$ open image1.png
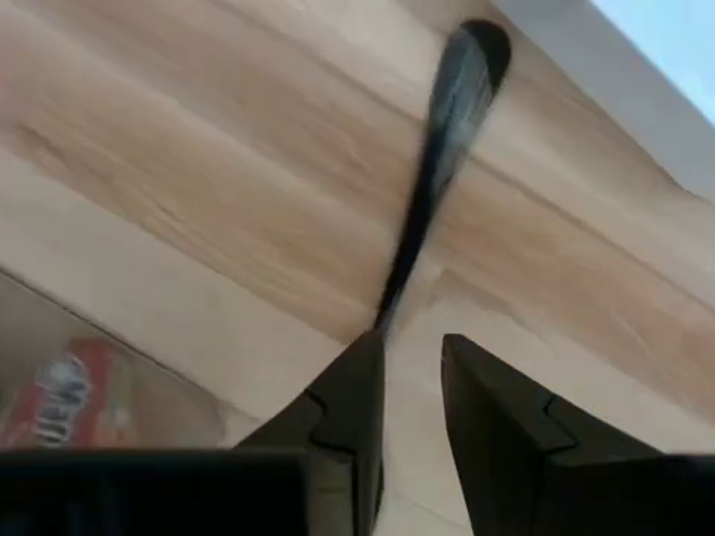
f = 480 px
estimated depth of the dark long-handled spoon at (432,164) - 6.0 in
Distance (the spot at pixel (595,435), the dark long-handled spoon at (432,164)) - 4.2 in
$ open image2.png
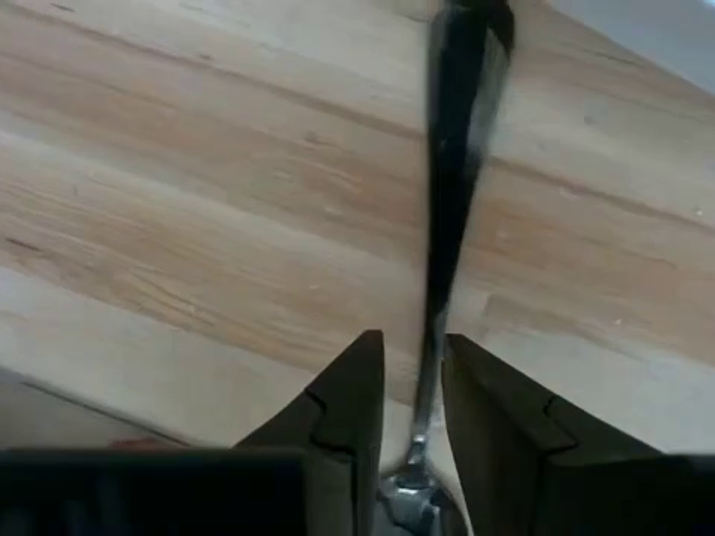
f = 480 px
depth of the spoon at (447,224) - 5.0 in
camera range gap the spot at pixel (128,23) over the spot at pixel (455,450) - 1.3 in
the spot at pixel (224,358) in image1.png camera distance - 7.0 in
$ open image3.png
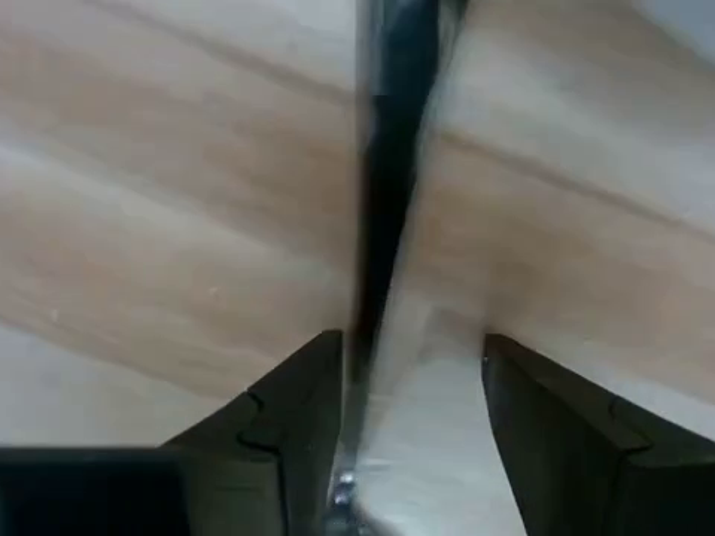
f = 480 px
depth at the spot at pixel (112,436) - 5.0 in
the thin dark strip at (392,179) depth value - 3.9 in
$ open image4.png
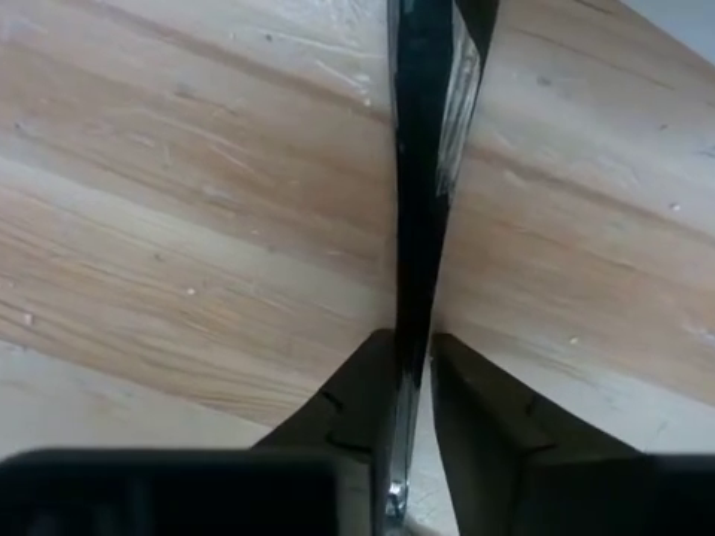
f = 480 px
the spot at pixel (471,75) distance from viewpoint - 3.4 in
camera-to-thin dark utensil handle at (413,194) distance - 3.7 in
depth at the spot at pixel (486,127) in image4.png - 3.6 in
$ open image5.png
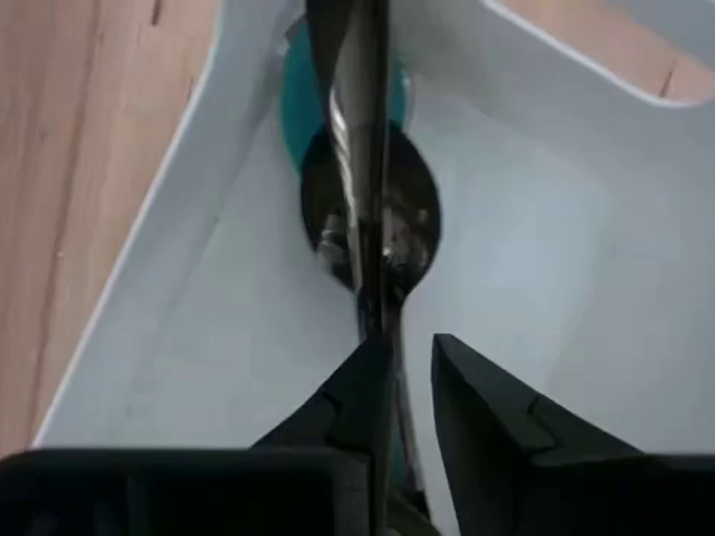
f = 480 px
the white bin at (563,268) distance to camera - 6.5 in
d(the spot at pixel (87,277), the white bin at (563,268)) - 6.1 in
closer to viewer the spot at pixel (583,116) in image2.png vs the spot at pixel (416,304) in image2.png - the spot at pixel (583,116) in image2.png
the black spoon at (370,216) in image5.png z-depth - 4.2 in
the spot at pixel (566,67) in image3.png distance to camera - 3.5 in
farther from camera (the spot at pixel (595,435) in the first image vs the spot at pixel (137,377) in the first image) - the spot at pixel (137,377) in the first image
